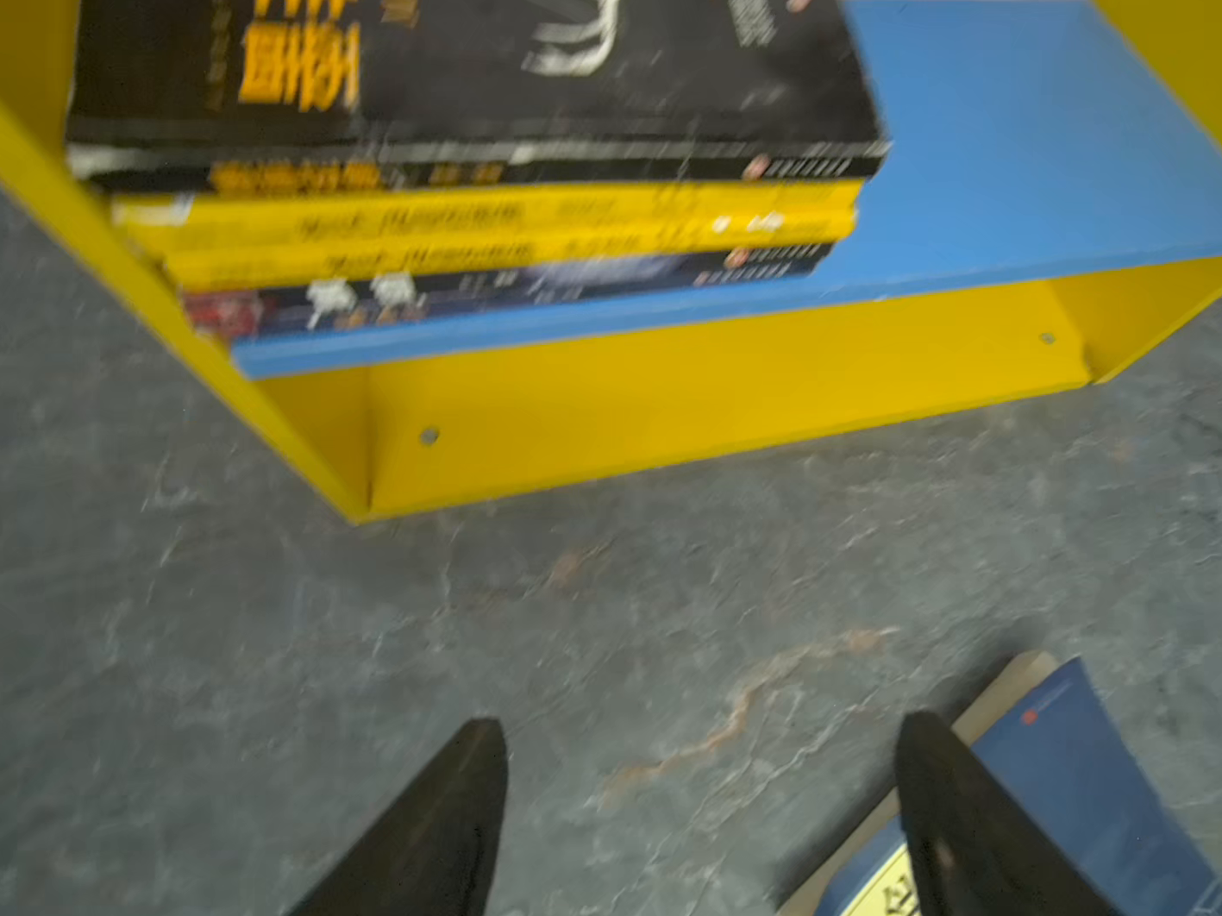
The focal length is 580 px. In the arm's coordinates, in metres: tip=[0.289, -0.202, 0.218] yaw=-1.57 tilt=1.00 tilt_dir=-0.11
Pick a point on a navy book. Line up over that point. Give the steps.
Navy book: pixel (1107, 807)
Going straight down, the gripper lands at: (611, 773)
Error right in the picture ≈ 0.240 m
Error up in the picture ≈ -0.017 m
Picture right, in the arm's axes = (cos(yaw), sin(yaw)) = (cos(-1.57), sin(-1.57)) = (0.001, -1.000)
Picture up, in the arm's axes = (-sin(yaw), cos(yaw)) = (1.000, 0.001)
Move = error right × picture right + error up × picture up = 0.240 × (0.001, -1.000) + (-0.017) × (1.000, 0.001) = (-0.017, -0.240) m
Target = tip + move = (0.289, -0.202) + (-0.017, -0.240) = (0.272, -0.442) m
Distance to move = √((-0.017)² + (-0.240)²) = 0.241 m
Lined up already (within 0.02 m)? 0.241 ≥ 0.02, so no
